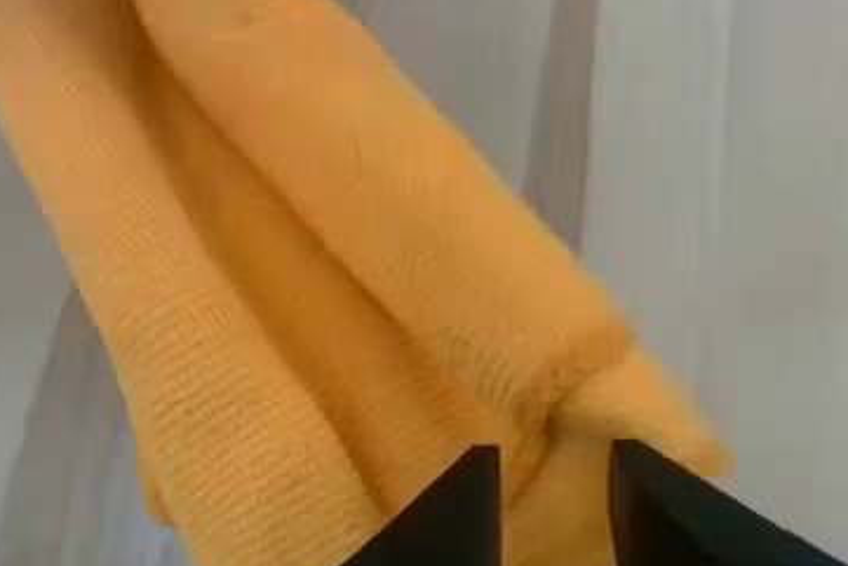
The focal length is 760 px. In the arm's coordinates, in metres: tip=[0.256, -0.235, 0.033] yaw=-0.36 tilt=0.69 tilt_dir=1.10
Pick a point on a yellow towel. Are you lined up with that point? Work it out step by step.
Yellow towel: at (358, 322)
Where the gripper would land if lowered straight down: (551, 475)
Offset right in the image ≈ -0.030 m
Offset up in the image ≈ 0.025 m
Image right, in the arm's axes = (cos(yaw), sin(yaw)) = (cos(-0.36), sin(-0.36)) = (0.936, -0.352)
Image up, in the arm's axes = (-sin(yaw), cos(yaw)) = (0.352, 0.936)
Move = offset right * image right + offset up * image up = -0.030 * (0.936, -0.352) + 0.025 * (0.352, 0.936) = (-0.019, 0.034) m
Target = tip + move = (0.256, -0.235) + (-0.019, 0.034) = (0.237, -0.201) m
Distance to move = sqrt((-0.019)^2 + 0.034^2) = 0.039 m
Lined up (within 0.02 m)? 0.039 >= 0.02, so no
